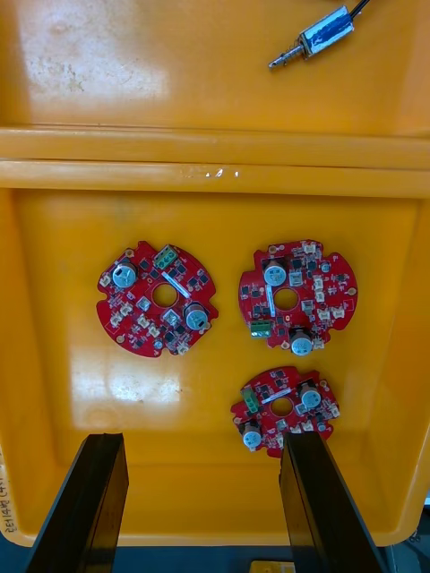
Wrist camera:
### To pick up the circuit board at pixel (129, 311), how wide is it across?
My estimate is 0.091 m.

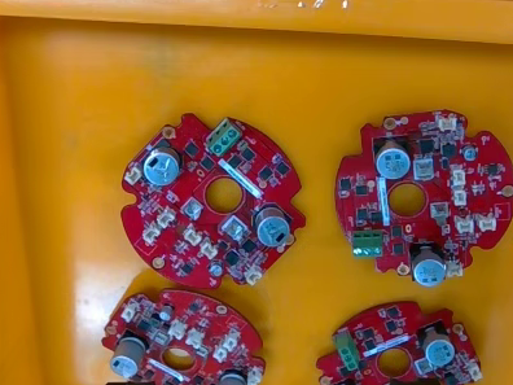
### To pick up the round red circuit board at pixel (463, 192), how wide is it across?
My estimate is 0.087 m.

